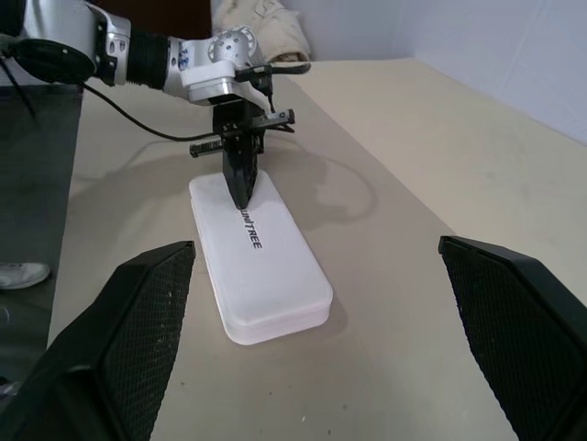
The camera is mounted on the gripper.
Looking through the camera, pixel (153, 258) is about 8.1cm away.
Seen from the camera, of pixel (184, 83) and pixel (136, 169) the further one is pixel (136, 169).
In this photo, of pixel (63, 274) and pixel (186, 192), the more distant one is pixel (186, 192).
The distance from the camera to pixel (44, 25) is 29.4cm.
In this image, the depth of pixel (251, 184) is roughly 37.0cm.
